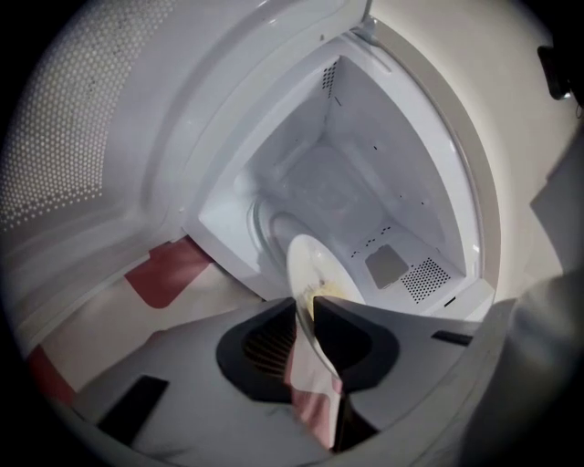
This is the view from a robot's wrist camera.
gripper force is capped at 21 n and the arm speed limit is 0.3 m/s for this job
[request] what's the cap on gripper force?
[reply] 21 n
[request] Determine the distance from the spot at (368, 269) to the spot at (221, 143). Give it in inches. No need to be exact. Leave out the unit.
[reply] 13
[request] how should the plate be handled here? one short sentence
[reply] grip it firmly by the rim and keep it level so nothing slides off.
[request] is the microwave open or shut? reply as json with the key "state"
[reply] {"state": "open"}
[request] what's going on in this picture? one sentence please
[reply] a gripper is holding a white plate with something yellowish on it in front of an open microwave with a pale interior.
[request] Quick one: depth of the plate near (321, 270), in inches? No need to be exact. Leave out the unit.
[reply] 6
